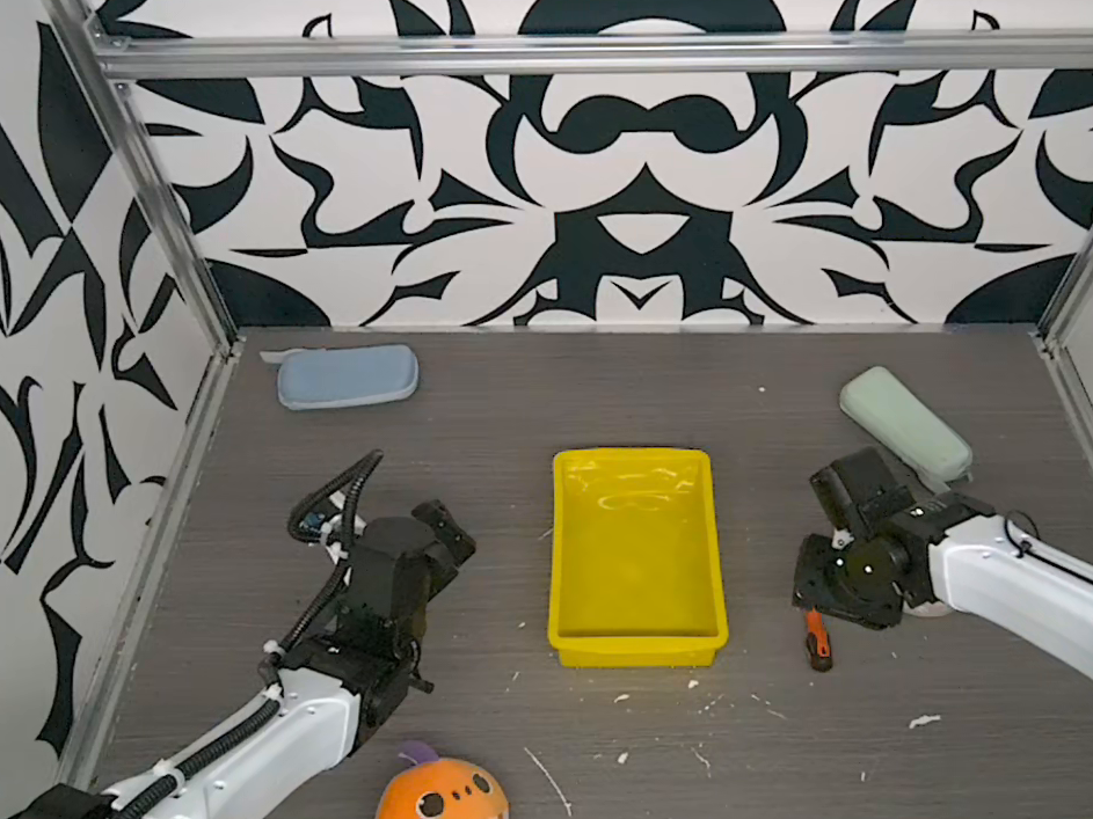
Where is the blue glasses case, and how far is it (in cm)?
(345, 375), 114.6 cm
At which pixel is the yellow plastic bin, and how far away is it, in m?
(636, 578), 0.993 m
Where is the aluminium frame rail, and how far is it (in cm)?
(108, 56), 93.9 cm
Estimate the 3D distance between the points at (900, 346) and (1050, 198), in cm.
27.0
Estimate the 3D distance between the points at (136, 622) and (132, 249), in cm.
44.8
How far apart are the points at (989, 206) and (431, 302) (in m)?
0.754
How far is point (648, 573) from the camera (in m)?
0.997
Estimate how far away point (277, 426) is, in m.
1.140
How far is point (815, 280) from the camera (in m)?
1.217
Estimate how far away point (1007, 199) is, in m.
1.129
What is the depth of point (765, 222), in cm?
115.0
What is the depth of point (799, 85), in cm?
100.9
